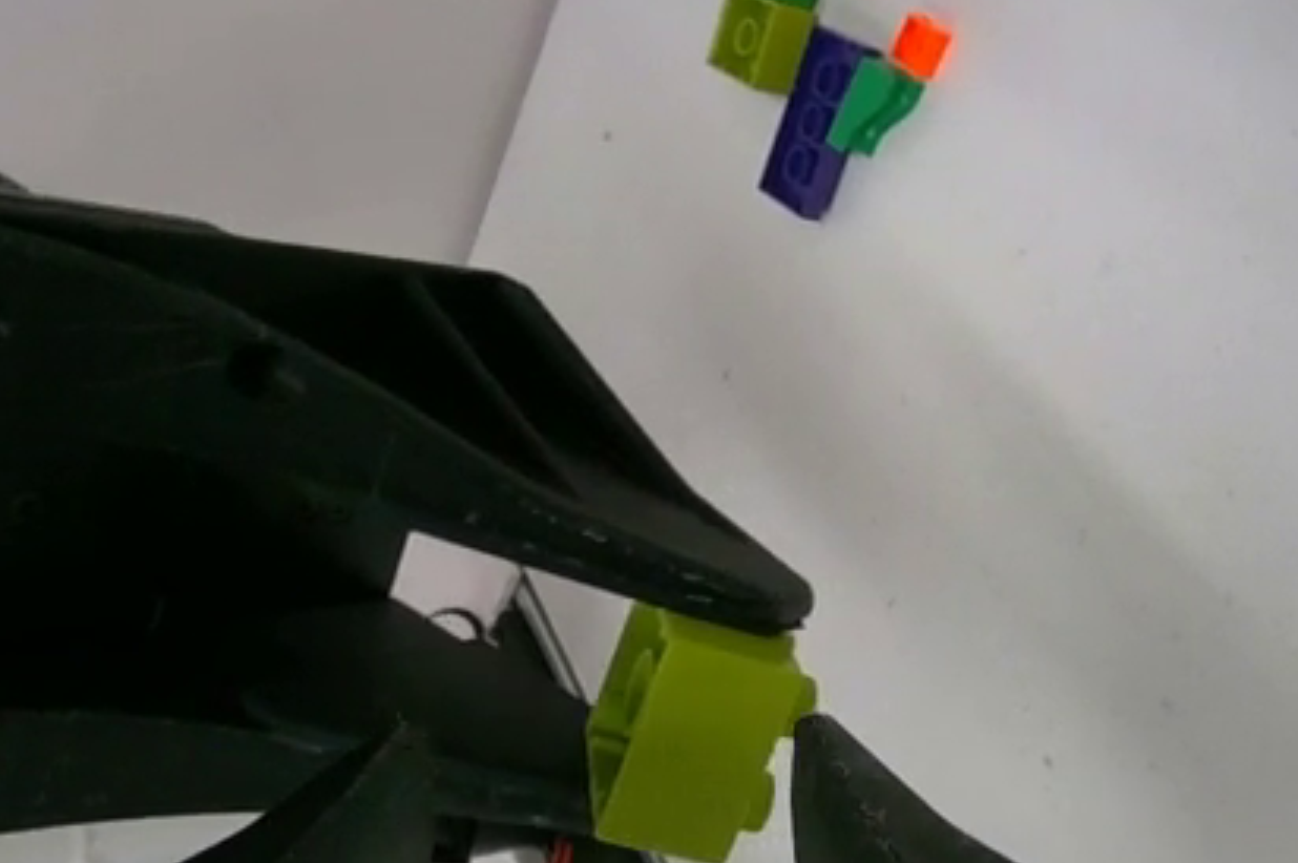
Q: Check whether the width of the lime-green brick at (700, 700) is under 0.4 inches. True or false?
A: false
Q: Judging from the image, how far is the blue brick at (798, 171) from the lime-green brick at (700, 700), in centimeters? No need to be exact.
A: 35 centimeters
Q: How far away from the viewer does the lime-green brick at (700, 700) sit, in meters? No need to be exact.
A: 0.16 meters
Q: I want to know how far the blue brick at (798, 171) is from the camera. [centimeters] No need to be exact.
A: 47 centimeters
